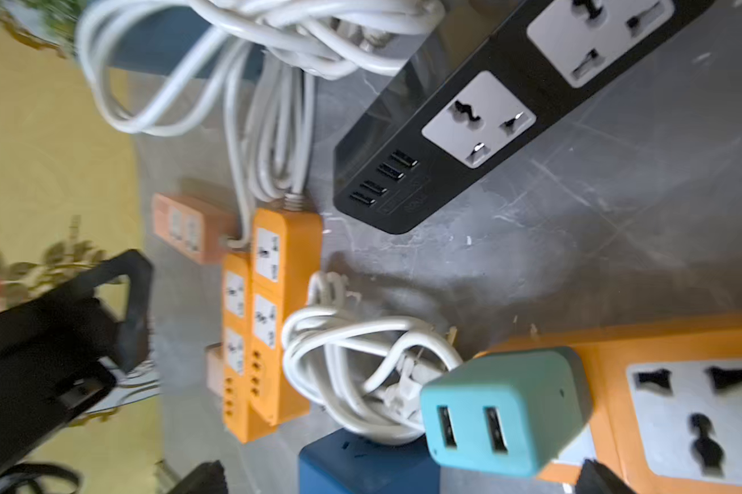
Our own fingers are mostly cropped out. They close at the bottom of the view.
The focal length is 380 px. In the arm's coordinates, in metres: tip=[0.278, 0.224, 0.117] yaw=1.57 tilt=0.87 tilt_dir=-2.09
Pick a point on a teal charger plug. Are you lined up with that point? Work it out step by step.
Teal charger plug: at (504, 409)
Where the gripper would land, going straight down: (470, 436)
Gap right in the picture ≈ 0.011 m
Gap up in the picture ≈ 0.011 m
Picture right, in the arm's axes = (cos(yaw), sin(yaw)) = (cos(1.57), sin(1.57)) = (0.001, 1.000)
Picture up, in the arm's axes = (-sin(yaw), cos(yaw)) = (-1.000, 0.001)
Move = gap right × picture right + gap up × picture up = 0.011 × (0.001, 1.000) + 0.011 × (-1.000, 0.001) = (-0.011, 0.011) m
New position = tip + move = (0.278, 0.224) + (-0.011, 0.011) = (0.267, 0.235) m
Length of the move = √((-0.011)² + 0.011²) = 0.016 m
Lined up (within 0.02 m)? 0.016 < 0.02, so yes
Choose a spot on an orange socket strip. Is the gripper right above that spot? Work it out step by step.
Orange socket strip: at (285, 232)
Where the gripper would land, going straight down: (470, 436)
Gap right in the picture ≈ -0.186 m
Gap up in the picture ≈ 0.059 m
Picture right, in the arm's axes = (cos(yaw), sin(yaw)) = (cos(1.57), sin(1.57)) = (0.001, 1.000)
Picture up, in the arm's axes = (-sin(yaw), cos(yaw)) = (-1.000, 0.001)
Move = gap right × picture right + gap up × picture up = -0.186 × (0.001, 1.000) + 0.059 × (-1.000, 0.001) = (-0.059, -0.186) m
New position = tip + move = (0.278, 0.224) + (-0.059, -0.186) = (0.219, 0.038) m
Length of the move = √((-0.059)² + (-0.186)²) = 0.195 m
Lined up (within 0.02 m)? 0.195 ≥ 0.02, so no
